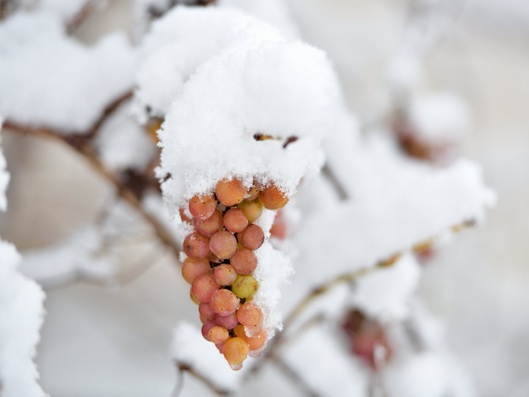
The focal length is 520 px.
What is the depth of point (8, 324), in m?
0.245
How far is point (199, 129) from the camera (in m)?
0.231
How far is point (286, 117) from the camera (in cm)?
21.3
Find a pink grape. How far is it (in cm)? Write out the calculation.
Location: (235, 352)
Endpoints: (235, 370), (236, 337)
Size in the image = sqrt((236 - 235)**2 + (370 - 337)**2) = 33 px
True size ~ 1.5 cm
Distance from the camera = focal length * true size / size in the image = 520 * 1.5 / 33 = 23.6 cm
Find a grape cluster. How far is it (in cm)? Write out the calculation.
Location: (228, 265)
Endpoints: (228, 180), (229, 365)
Size in the image = sqrt((229 - 228)**2 + (365 - 180)**2) = 185 px
True size ~ 8.6 cm
Distance from the camera = focal length * true size / size in the image = 520 * 8.6 / 185 = 24.2 cm
